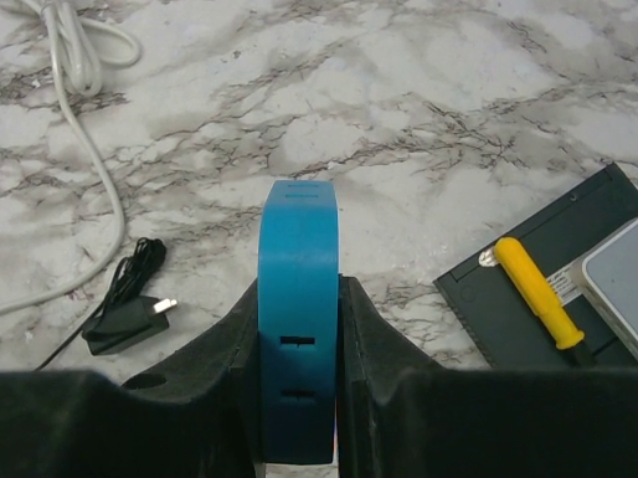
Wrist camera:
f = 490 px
Given a maximum jaw aperture of 30 mm, is the narrow blue slotted block near (298, 283) too wide to be grasped between the jaws?
no
Given the small black plug, is the narrow blue slotted block near (298, 283) left or right of it in the image?
right
The narrow blue slotted block near (298, 283) is fixed. To meet it, should the dark plate near (514, 297) go farther from the camera or closer to the camera? Reply with one of those two words.
closer
Camera-relative depth: does the narrow blue slotted block near (298, 283) move closer or farther to get to the small black plug?
farther
answer left or right: which way must the dark plate near (514, 297) move to be horizontally centred in the image?
left
